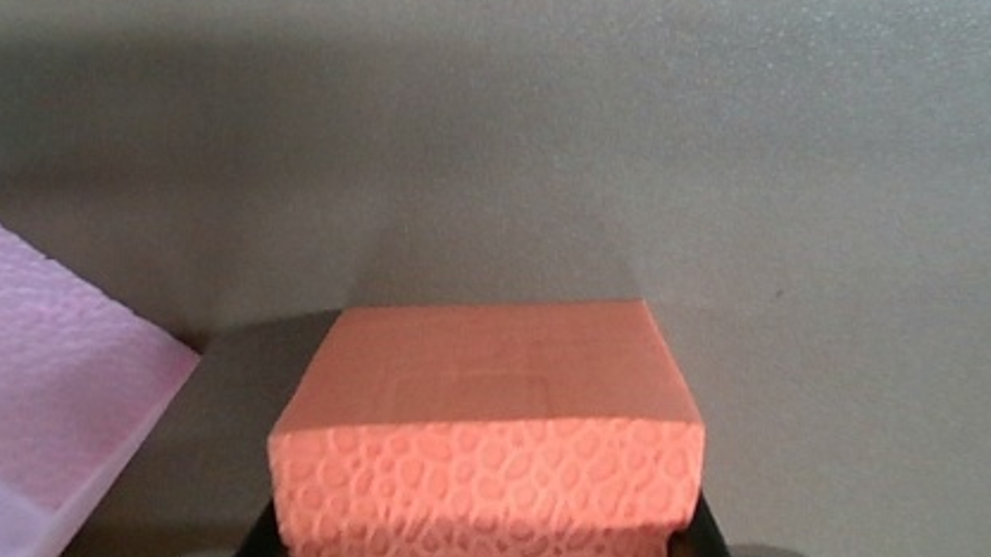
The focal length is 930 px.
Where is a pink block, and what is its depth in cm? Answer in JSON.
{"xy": [487, 465], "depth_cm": 12.5}
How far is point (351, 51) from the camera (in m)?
0.175
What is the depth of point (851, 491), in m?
0.192
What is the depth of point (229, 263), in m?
0.180
